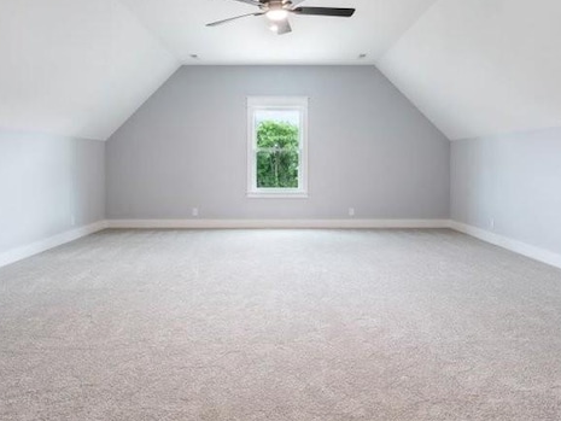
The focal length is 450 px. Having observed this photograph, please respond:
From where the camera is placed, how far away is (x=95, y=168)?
24.1 ft

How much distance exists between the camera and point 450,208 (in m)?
7.90

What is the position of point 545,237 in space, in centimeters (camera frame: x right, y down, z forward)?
(299, 29, 525)

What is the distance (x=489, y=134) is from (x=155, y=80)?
517 cm

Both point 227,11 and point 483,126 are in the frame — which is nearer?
point 227,11

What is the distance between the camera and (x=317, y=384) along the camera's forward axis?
89.5 inches

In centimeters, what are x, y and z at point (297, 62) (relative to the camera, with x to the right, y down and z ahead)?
(28, -249, 745)

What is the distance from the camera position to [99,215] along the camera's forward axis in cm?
756

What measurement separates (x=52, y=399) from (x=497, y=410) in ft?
6.51

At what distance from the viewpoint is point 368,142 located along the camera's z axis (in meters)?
7.83

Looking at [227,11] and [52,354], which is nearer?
[52,354]

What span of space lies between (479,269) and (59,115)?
527cm

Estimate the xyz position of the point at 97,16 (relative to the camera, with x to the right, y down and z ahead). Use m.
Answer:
(-1.89, -2.00, 4.47)

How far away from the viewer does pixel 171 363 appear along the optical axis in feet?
8.13

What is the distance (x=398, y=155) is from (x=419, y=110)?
839mm

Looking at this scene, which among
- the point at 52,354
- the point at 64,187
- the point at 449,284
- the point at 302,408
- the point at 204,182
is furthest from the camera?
the point at 204,182

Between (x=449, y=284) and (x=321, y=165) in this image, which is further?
(x=321, y=165)

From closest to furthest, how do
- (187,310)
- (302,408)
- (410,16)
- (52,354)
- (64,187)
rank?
(302,408)
(52,354)
(187,310)
(410,16)
(64,187)

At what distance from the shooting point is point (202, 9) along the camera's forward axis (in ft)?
16.0

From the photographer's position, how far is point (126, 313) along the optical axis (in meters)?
3.32

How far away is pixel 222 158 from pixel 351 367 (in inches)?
227

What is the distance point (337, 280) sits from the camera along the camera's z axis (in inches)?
170

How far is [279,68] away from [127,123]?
280 cm
